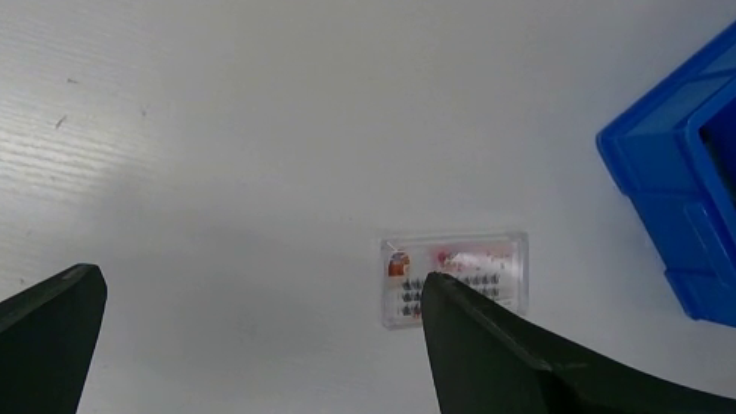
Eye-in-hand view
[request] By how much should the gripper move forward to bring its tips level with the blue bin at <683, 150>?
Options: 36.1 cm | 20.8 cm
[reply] 20.8 cm
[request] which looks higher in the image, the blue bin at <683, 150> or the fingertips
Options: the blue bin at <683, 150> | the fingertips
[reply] the blue bin at <683, 150>
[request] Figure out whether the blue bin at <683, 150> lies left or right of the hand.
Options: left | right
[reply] right
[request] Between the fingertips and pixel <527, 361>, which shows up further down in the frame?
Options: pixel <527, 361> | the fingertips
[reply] pixel <527, 361>
